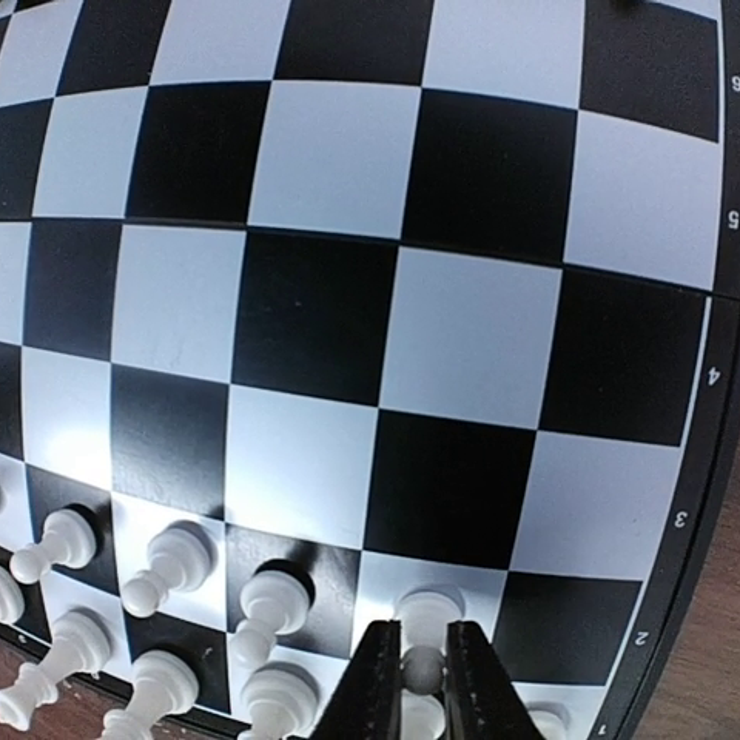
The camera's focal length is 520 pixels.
Prompt: Using the camera on my hand, how far up or down is the tiny white plastic chessman located at (67, 543) from where I point?
Response: 0.4 centimetres up.

Prompt: What is the separation between the fingertips and the board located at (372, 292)?
Response: 7.0 centimetres.

Prompt: What's the left-right separation from the fingertips to the tiny white plastic chessman located at (67, 543)?
Response: 8.8 centimetres left.

Prompt: What forward advance puts the fingertips level with the tiny white plastic chessman located at (67, 543)?
Response: 1.6 centimetres.

